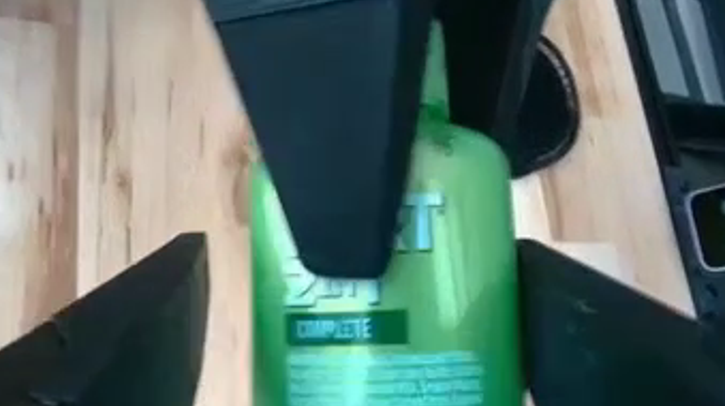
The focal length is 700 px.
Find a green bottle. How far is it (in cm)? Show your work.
Position in the image: (388, 328)
Edge pixels: (254, 286), (517, 282)
Span in the image = √((517 - 254)² + (286 - 282)²) = 263 px
True span ≈ 3.7 cm
Distance from the camera = focal length × true span / span in the image = 700 × 3.7 / 263 = 9.8 cm
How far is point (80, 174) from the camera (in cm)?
23.8
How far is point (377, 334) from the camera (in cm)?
9.0
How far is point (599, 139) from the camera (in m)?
0.37
